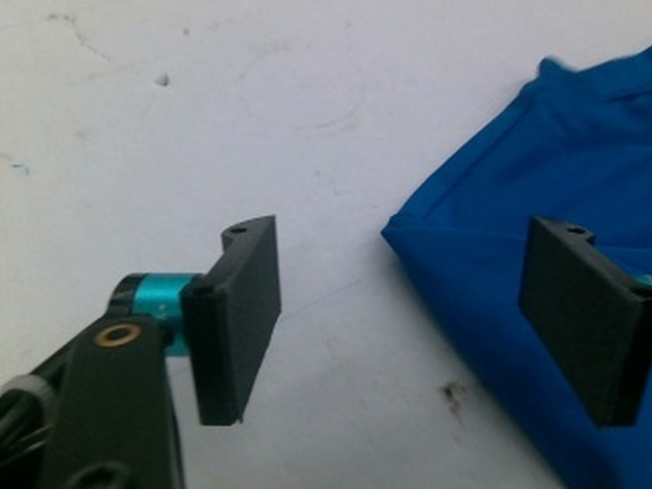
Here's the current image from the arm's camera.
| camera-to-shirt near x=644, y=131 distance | 16 cm |
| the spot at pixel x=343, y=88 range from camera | 18 cm |
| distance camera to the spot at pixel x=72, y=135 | 16 cm |
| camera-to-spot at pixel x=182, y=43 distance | 19 cm |
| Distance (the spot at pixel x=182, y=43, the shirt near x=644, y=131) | 19 cm |
